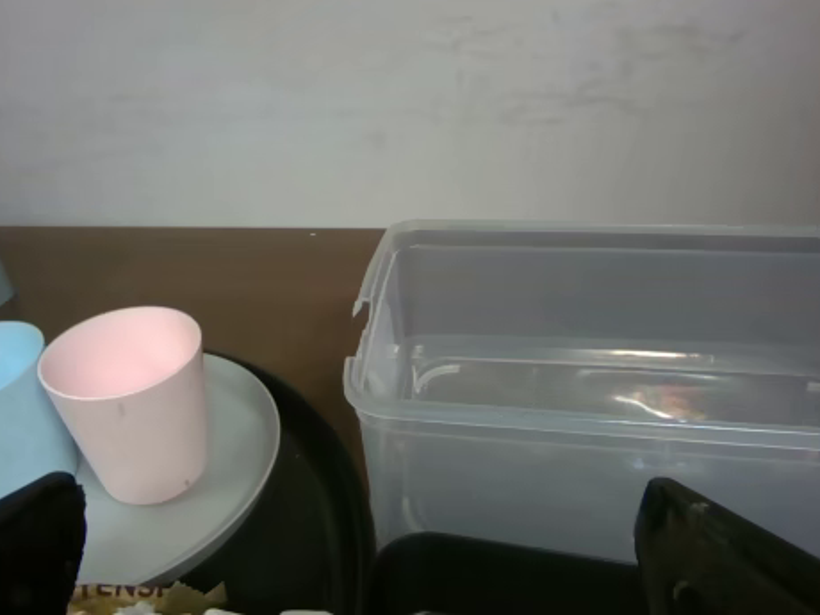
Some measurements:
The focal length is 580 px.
Quick one: is the pink cup under 90 millimetres wide? Format: JSON
=> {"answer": true}
how long the pink cup is? I need it in mm. Roughly is fine. Format: JSON
=> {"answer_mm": 96}
Depth of the pale plate from the viewer? I need it in mm. Roughly is fine. Format: JSON
=> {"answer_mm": 287}
